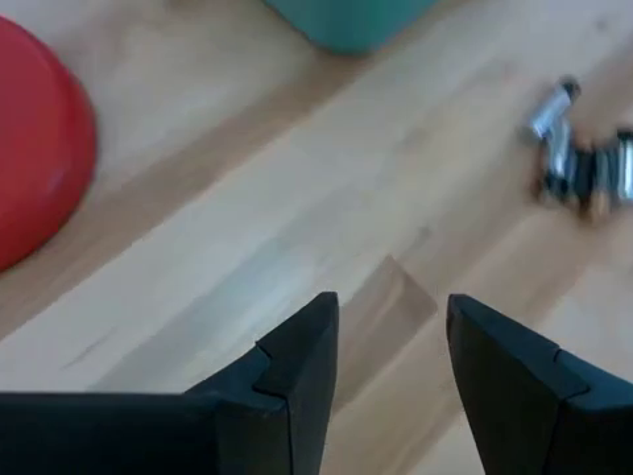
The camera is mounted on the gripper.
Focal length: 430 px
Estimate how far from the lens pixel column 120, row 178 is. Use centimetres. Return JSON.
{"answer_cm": 23.8}
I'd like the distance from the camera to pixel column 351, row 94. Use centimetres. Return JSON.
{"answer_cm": 25.8}
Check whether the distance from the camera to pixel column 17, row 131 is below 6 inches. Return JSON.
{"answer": false}
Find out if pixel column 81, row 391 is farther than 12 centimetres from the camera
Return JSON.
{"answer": true}
